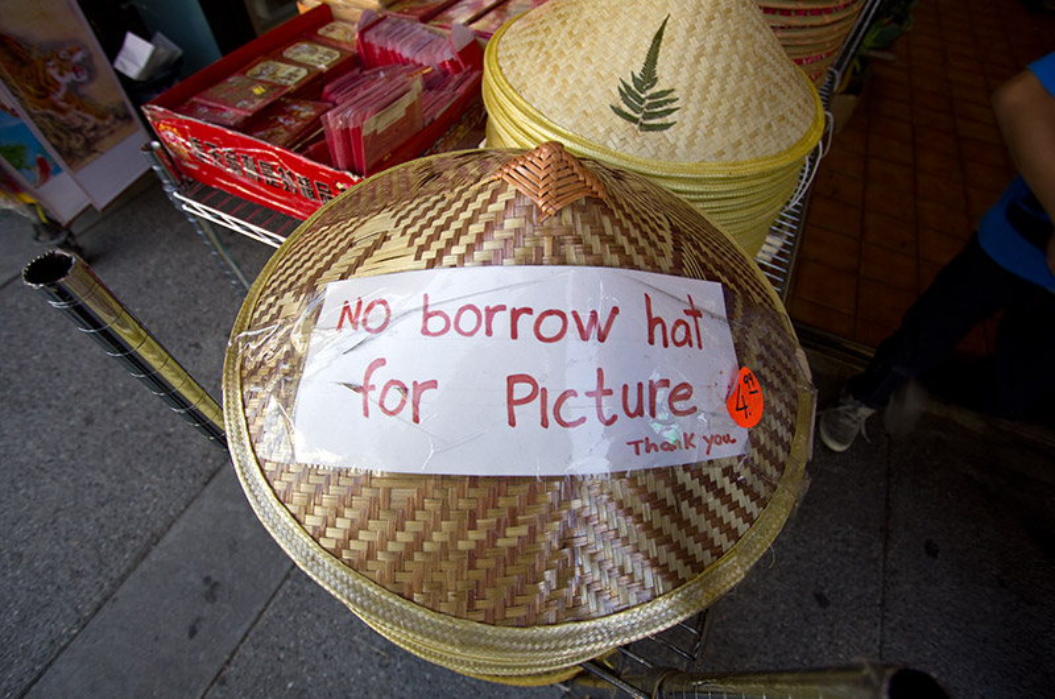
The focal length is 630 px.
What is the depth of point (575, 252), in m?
0.412
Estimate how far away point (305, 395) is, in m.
0.409
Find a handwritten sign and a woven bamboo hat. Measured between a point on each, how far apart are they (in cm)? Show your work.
Handwritten sign: at (520, 373), depth: about 38.7 cm
Woven bamboo hat: at (512, 528), depth: about 38.2 cm
Difference in the image plane: about 9.4 cm
Depth difference = 38.7 - 38.2 = 0.5 cm
Total distance = sqrt(difference in the image plane^2 + depth difference^2) = sqrt(9.4^2 + 0.5^2) = 9.4 cm
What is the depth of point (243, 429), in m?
0.428
